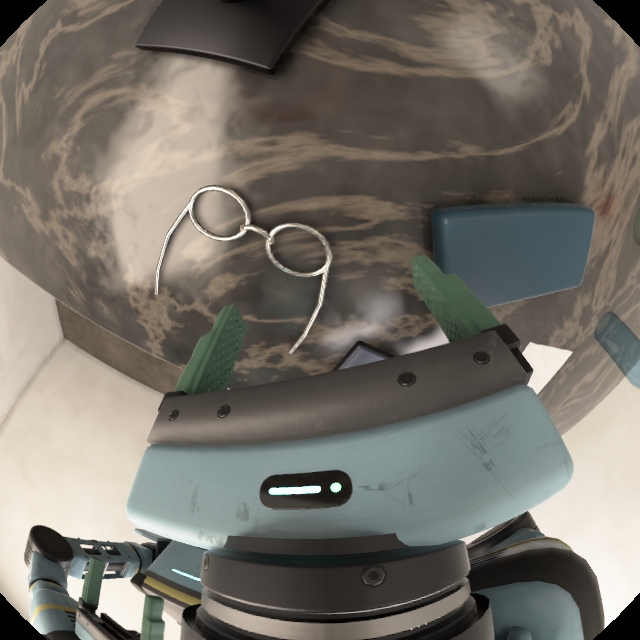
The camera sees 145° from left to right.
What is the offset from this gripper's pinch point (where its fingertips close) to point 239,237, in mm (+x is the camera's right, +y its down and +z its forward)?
(-67, -50, 37)

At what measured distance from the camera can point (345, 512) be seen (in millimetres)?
36

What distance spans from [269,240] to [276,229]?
0.01m

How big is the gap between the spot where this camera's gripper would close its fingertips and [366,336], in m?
0.12

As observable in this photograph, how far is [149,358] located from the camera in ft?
4.45

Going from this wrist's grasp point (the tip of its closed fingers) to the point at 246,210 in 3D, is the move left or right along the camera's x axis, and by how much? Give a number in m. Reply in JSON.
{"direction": "left", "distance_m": 0.058}

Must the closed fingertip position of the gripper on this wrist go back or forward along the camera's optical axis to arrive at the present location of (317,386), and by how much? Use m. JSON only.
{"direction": "back", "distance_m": 0.087}

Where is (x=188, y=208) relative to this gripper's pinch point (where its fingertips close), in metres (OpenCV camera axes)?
(-0.108, -0.074, 0.019)

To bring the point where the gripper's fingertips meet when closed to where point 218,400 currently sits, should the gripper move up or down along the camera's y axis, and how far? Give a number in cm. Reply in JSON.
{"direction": "down", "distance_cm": 4.0}

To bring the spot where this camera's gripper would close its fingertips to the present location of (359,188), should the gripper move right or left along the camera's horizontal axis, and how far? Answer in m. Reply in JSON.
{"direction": "right", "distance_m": 0.027}

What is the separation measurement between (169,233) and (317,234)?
12.7 cm

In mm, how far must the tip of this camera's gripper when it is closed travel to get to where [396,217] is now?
93

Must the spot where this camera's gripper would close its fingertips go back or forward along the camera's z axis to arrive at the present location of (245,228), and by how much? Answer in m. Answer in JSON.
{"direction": "forward", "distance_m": 0.029}

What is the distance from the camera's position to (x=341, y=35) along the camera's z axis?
9.6 cm

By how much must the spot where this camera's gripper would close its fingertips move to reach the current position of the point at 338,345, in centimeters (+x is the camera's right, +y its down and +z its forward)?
(1.7, 4.2, 11.0)

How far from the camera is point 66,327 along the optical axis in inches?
48.40

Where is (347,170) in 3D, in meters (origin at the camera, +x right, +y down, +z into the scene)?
(0.020, -0.109, 0.163)

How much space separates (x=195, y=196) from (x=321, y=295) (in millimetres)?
135

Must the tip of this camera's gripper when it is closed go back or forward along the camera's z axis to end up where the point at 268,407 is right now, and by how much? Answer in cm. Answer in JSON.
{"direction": "back", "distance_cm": 8.9}

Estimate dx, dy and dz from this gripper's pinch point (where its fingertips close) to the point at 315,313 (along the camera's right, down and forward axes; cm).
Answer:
(-0.6, 1.0, 7.8)
